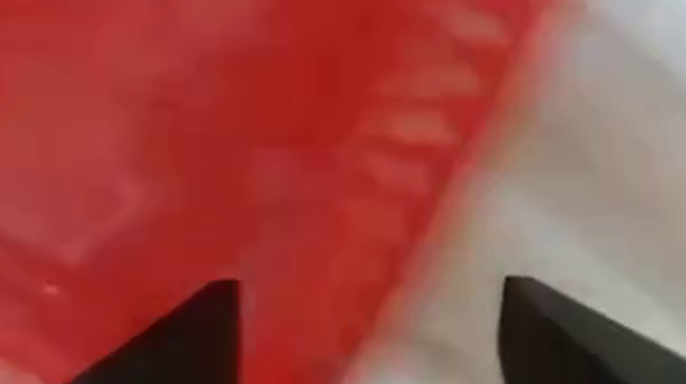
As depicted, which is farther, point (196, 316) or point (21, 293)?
point (21, 293)

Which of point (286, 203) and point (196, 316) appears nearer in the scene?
point (196, 316)

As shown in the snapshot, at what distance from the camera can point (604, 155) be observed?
0.146 metres

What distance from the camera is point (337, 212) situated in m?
0.155

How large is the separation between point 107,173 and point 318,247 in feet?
0.163

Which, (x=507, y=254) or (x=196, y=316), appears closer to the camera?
(x=196, y=316)

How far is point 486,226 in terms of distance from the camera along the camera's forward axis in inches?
6.02

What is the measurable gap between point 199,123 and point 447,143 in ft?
0.169

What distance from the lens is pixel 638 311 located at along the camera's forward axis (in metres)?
0.152

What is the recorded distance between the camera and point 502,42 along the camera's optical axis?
0.142m

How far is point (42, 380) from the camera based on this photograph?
169 millimetres

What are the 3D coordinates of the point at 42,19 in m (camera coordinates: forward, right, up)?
(0.155, -0.064, 0.037)

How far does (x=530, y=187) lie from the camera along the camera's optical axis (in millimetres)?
149

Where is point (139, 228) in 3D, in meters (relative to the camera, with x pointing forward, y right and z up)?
(0.164, -0.046, -0.008)

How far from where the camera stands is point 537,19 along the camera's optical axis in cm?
14.1

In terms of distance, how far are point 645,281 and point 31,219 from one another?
5.22 inches

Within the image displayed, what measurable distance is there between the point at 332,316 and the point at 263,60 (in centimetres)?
5.6

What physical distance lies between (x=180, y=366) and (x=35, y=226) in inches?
4.25

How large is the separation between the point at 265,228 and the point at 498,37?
6.1 cm

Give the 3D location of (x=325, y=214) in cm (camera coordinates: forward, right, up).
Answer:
(15.5, -0.4, -0.5)

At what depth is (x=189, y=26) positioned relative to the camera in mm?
150
